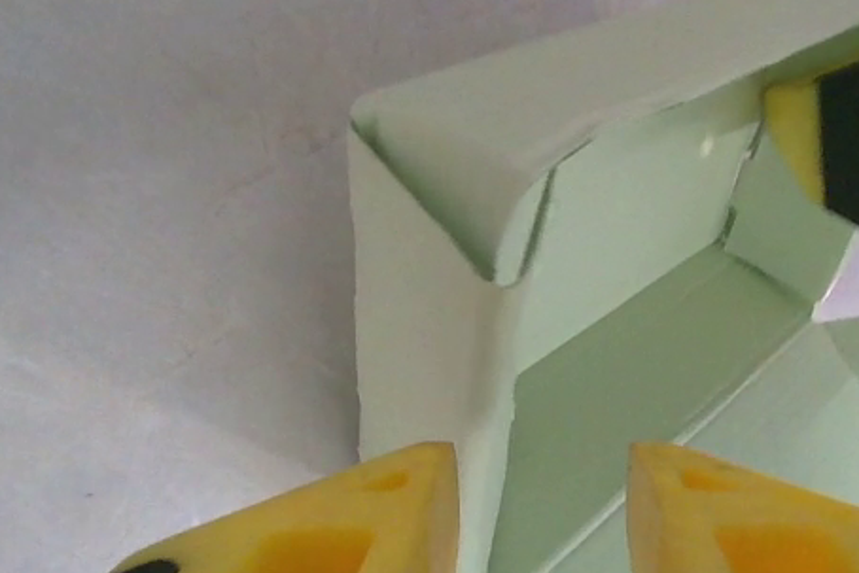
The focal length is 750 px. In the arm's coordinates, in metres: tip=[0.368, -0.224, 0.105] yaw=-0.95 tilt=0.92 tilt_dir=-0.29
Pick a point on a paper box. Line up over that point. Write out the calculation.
Paper box: pixel (596, 261)
Spot straight below the gripper: (247, 393)
Offset right in the picture ≈ 0.090 m
Offset up in the picture ≈ 0.025 m
Picture right, in the arm's axes = (cos(yaw), sin(yaw)) = (cos(-0.95), sin(-0.95)) = (0.582, -0.813)
Picture up, in the arm's axes = (-sin(yaw), cos(yaw)) = (0.813, 0.582)
Move = offset right × picture right + offset up × picture up = 0.090 × (0.582, -0.813) + 0.025 × (0.813, 0.582) = (0.073, -0.059) m
Goal = tip + move = (0.368, -0.224) + (0.073, -0.059) = (0.441, -0.283) m
Length of the move = √(0.073² + (-0.059)²) = 0.094 m
Lined up before the move (within 0.02 m)? 0.094 ≥ 0.02, so no
